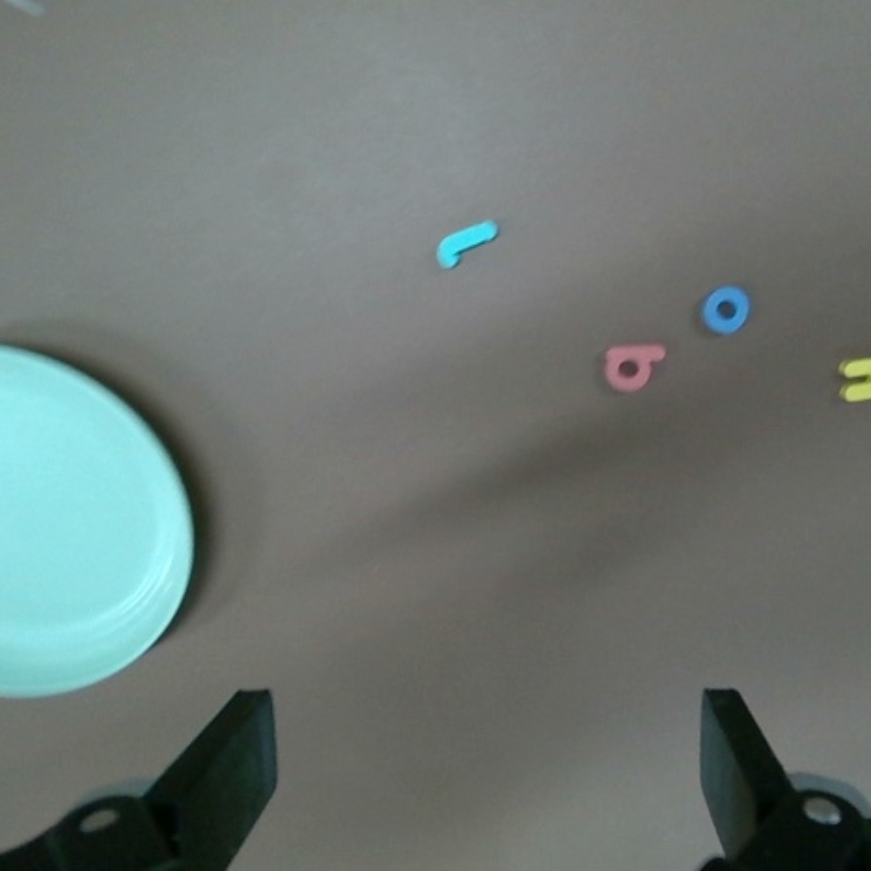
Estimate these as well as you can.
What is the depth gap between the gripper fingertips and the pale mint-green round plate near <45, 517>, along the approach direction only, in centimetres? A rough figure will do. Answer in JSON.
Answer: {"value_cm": 24}
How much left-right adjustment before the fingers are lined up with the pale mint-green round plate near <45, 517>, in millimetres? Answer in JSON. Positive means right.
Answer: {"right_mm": -265}
